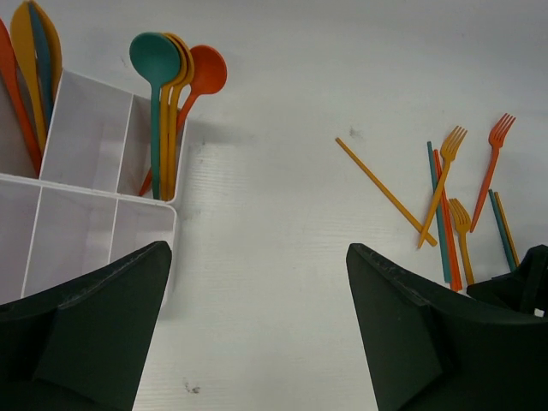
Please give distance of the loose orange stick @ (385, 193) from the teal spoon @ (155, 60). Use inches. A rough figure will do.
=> 12
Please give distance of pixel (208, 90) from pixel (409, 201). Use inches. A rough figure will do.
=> 11
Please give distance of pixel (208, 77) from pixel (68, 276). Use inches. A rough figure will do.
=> 9
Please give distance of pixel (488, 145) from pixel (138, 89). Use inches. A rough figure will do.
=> 19
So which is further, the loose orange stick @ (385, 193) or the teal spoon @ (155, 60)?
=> loose orange stick
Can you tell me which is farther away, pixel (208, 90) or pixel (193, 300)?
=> pixel (193, 300)
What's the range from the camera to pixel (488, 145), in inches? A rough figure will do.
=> 18
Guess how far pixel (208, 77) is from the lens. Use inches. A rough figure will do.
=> 12
